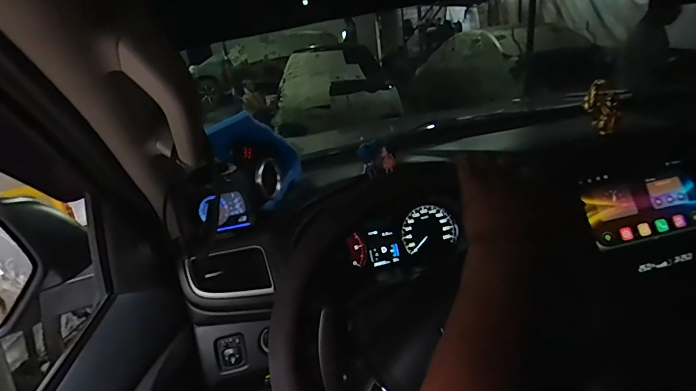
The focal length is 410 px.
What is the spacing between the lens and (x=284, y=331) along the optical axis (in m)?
0.406

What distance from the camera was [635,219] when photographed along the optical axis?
0.600m

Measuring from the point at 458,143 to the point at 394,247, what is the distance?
0.319 m

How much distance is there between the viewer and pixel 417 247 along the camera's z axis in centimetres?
71.0

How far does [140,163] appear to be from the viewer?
0.431 m

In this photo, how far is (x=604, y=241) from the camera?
0.595 meters

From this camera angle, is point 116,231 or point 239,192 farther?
point 239,192

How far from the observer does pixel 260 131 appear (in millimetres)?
641

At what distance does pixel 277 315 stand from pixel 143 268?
26.1cm

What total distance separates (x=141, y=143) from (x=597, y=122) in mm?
650

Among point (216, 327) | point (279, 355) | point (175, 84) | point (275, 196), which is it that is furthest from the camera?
point (275, 196)

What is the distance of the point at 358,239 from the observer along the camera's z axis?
69.7 centimetres

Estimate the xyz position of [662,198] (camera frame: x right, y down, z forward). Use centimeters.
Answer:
(47.5, 0.5, 61.7)

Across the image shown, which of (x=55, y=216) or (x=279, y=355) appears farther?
(x=55, y=216)

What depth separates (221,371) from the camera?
0.577 meters

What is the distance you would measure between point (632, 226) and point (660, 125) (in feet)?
0.872

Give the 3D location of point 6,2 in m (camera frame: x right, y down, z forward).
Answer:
(-0.152, -0.086, 0.182)

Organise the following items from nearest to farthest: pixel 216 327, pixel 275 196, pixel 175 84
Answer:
pixel 175 84
pixel 216 327
pixel 275 196

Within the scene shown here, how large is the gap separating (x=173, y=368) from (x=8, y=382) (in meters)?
0.804

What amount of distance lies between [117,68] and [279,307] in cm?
26.1

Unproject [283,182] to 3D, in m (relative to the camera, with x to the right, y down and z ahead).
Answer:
(-0.111, -0.022, 0.703)

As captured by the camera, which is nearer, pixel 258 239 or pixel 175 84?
pixel 175 84

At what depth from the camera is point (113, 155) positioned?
1.311 feet
